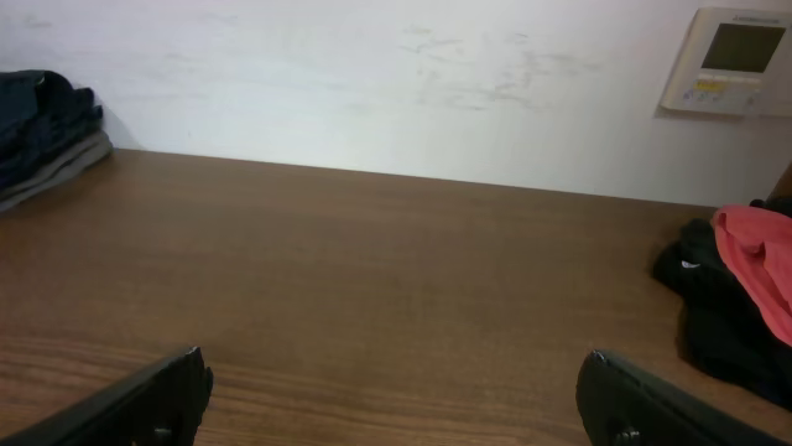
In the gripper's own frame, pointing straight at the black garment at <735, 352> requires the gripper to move down.
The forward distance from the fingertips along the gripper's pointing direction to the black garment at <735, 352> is 7.4 inches.
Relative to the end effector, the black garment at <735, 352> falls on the right.
